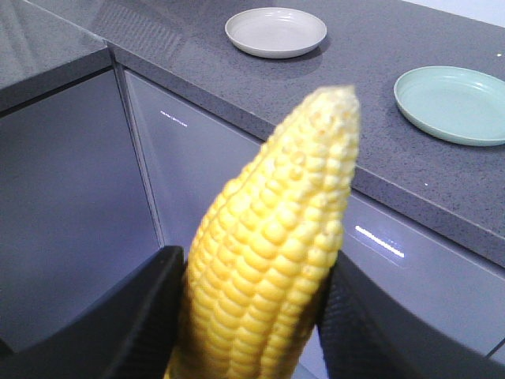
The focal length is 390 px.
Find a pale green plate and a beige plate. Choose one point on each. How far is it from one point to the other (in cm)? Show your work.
Pale green plate: pixel (454, 103), depth ≈ 63.8 cm
Beige plate: pixel (275, 32), depth ≈ 85.1 cm
Offset across the image ≈ 33.9 cm
Depth offset = 85.1 − 63.8 = 21.3 cm
Total distance = √(offset across the image² + depth offset²) = √(33.9² + 21.3²) = 40.0 cm
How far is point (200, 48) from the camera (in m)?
0.795
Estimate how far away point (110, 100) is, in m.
0.863
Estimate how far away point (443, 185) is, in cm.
52.0
